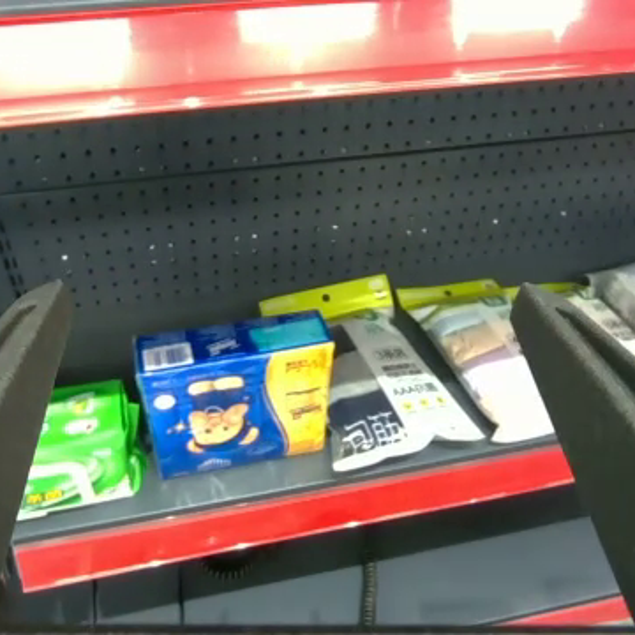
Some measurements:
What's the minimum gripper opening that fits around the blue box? 15.5cm
